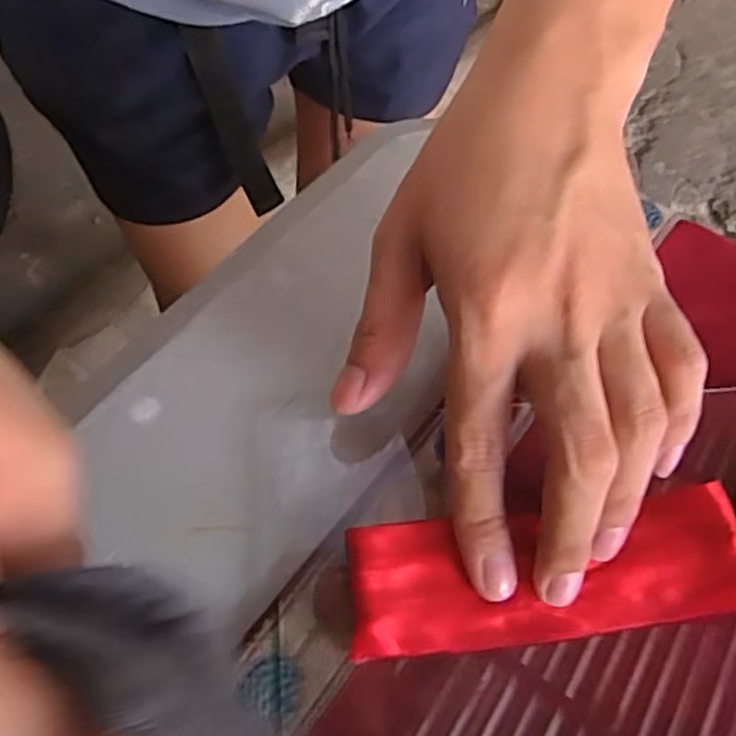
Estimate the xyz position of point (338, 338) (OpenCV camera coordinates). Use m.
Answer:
(-0.011, -0.012, 0.287)

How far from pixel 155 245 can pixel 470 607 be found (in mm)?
417

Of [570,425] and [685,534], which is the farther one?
[685,534]

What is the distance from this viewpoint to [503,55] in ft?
0.76

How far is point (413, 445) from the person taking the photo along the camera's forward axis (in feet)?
0.87

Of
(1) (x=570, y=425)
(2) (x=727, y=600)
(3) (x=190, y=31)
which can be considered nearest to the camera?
(1) (x=570, y=425)

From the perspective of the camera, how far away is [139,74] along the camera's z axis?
452mm

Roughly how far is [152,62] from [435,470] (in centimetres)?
33.3

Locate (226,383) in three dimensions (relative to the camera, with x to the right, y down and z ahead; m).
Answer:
(-0.052, 0.005, 0.279)

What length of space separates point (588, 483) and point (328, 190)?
19.4 cm

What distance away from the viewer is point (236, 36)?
446 mm

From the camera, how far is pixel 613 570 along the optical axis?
0.771 ft

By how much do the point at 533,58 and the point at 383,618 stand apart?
0.18 meters

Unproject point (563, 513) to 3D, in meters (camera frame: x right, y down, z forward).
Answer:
(0.056, 0.041, 0.209)

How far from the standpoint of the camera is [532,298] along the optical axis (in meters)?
0.21

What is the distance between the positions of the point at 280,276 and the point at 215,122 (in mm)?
231

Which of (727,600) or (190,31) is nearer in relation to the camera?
(727,600)

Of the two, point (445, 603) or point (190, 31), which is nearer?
point (445, 603)

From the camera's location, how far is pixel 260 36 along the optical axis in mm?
455

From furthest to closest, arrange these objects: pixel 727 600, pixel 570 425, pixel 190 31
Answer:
pixel 190 31 → pixel 727 600 → pixel 570 425

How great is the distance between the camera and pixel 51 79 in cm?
45.9

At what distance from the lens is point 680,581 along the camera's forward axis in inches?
9.16
